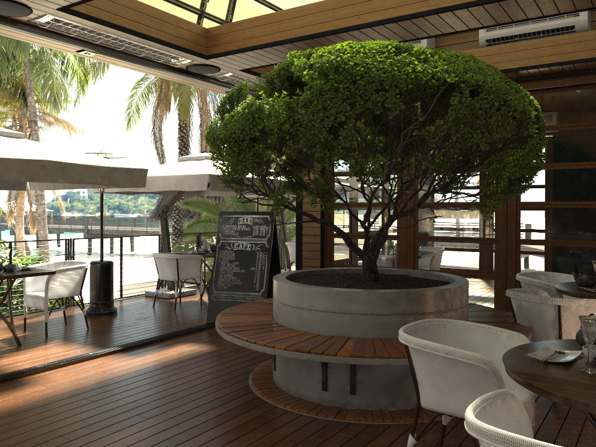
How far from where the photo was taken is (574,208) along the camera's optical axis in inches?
248

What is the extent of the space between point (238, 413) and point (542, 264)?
4335 millimetres

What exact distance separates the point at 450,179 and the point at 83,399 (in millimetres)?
3704

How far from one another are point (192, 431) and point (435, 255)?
4.55 metres

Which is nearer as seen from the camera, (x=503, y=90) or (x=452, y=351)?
(x=452, y=351)

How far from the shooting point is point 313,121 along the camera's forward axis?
3254 mm

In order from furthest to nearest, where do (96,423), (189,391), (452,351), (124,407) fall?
1. (189,391)
2. (124,407)
3. (96,423)
4. (452,351)

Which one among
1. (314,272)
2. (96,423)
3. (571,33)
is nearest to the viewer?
(96,423)

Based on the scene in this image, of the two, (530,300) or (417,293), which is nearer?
(417,293)

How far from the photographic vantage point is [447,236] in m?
7.15

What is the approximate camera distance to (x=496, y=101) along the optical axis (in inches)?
132

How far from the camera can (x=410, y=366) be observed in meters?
2.85

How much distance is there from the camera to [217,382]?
4.52 meters

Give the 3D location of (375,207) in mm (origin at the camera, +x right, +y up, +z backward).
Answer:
(1083, 231, -7698)

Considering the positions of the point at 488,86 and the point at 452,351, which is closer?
the point at 452,351

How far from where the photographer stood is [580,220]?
20.6ft

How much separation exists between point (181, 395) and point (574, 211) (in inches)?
189

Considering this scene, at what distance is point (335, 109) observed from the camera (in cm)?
322

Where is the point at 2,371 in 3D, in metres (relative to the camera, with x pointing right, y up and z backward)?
(-2.56, -1.29, -4.81)

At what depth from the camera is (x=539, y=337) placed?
4.16 meters

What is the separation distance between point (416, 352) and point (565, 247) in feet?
14.4

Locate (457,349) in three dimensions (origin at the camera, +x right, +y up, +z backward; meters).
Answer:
(0.76, -0.60, -2.61)

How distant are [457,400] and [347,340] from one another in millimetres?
1215
